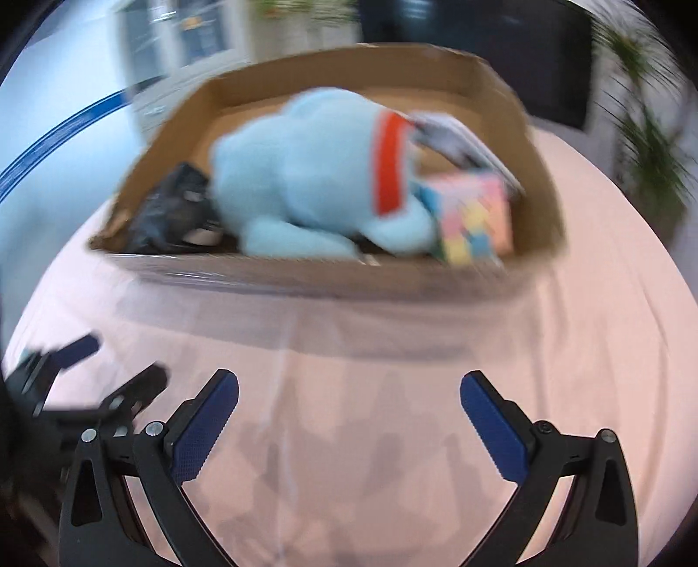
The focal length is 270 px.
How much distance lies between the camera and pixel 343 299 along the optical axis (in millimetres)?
228

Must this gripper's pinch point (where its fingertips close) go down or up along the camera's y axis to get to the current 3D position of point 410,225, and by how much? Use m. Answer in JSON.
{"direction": "up", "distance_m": 0.078}

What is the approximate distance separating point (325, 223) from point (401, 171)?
6.3cm

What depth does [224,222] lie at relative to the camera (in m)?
0.191

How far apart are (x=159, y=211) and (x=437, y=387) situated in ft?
0.901

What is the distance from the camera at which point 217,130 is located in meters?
0.346

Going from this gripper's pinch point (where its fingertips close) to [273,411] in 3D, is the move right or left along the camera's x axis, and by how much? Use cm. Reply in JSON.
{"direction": "left", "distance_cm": 5.3}

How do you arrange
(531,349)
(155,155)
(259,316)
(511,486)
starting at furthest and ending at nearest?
(155,155), (259,316), (531,349), (511,486)

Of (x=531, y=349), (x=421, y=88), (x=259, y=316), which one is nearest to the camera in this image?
(x=531, y=349)

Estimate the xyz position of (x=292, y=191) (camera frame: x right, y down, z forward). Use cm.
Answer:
(-3.5, -6.3, 16.3)

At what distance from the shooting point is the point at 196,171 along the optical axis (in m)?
0.233

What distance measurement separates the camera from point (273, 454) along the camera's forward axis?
0.151 metres

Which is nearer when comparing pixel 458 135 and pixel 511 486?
pixel 511 486

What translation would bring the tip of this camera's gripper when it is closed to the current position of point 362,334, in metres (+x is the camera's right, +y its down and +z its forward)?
(0.011, -0.001, 0.076)

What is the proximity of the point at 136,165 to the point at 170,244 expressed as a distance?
0.157 metres

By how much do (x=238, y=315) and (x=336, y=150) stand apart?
16.2 cm

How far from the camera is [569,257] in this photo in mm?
237

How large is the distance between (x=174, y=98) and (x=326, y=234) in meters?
1.358

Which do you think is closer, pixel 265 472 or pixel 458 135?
pixel 265 472

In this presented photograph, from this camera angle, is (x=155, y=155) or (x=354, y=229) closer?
(x=354, y=229)

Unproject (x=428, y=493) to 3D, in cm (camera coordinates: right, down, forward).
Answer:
(5.1, 12.7, 12.5)

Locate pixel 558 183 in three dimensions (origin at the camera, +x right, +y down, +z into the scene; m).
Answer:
(0.402, -0.200, 0.361)

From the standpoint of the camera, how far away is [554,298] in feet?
0.670

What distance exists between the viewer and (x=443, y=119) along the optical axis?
183 mm

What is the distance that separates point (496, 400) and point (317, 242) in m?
0.139

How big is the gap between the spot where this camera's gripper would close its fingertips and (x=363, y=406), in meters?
0.060

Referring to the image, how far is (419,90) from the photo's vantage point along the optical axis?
30.3 centimetres
